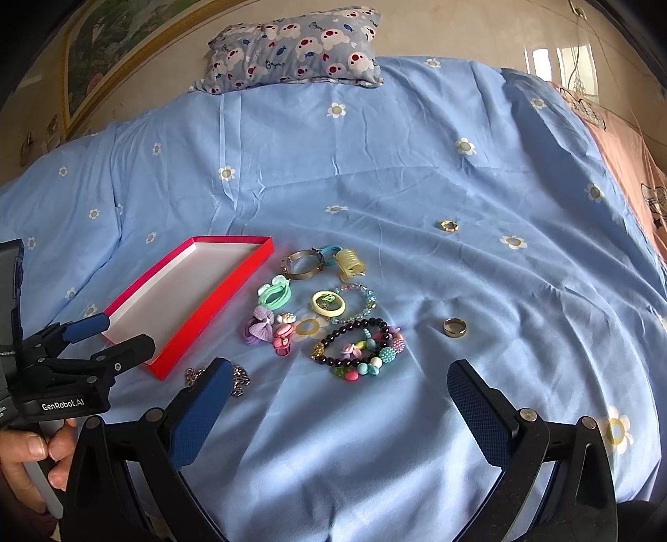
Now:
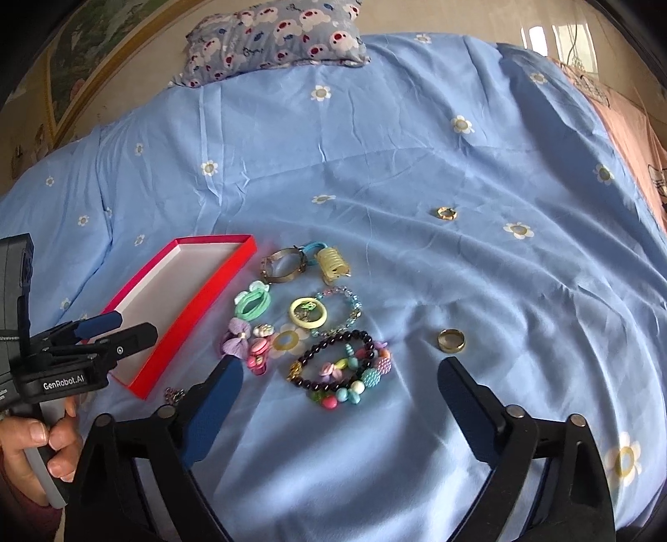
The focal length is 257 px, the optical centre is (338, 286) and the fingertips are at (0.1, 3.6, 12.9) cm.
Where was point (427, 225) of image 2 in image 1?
[432, 235]
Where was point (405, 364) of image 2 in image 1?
[416, 345]
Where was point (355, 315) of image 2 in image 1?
[370, 307]
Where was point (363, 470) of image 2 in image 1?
[385, 431]
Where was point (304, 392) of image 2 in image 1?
[327, 368]
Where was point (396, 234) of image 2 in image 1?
[404, 241]
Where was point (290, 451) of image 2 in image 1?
[315, 418]
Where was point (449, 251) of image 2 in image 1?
[451, 257]
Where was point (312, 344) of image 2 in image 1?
[333, 329]
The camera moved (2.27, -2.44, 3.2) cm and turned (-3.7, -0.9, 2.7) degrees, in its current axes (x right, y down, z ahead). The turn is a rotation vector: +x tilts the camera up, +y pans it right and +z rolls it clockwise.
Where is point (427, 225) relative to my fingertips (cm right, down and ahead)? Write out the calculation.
Same point in image 1: (432, 235)
Lens distortion: too large to triangulate
Depth by eye ~ 30.2 cm
Right of the camera ~ 11.1 cm
Down from the camera ~ -7.6 cm
Offset = (right, down, depth) - fingertips = (11.1, -7.6, 30.2) - (0.1, 3.6, 12.9) = (11.0, -11.2, 17.3) cm
Would the fingertips close on that exact spot? no
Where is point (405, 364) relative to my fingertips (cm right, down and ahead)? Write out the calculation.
Same point in image 1: (416, 345)
Lens distortion: small
Without the rotation = (416, 345) rotated by (3.7, 0.9, -2.7) degrees = (422, 324)
Disparity in y = 324 - 364 = -40 px
Pixels from centre = 324 - 286 = 38 px
Depth = (focal length * move down - pixels from centre * move ahead) / disparity = (257 * (-2.44) - 38 * 3.2) / (-40) = (-627.08 - 121.6) / (-40) = -748.68 / (-40) = 18.7 cm
Right of the camera ~ 5.2 cm
Down from the camera ~ 6.0 cm
Offset = (right, down, depth) - fingertips = (5.2, 6.0, 18.7) - (0.1, 3.6, 12.9) = (5.1, 2.4, 5.8) cm
Would the fingertips close on that exact spot? no
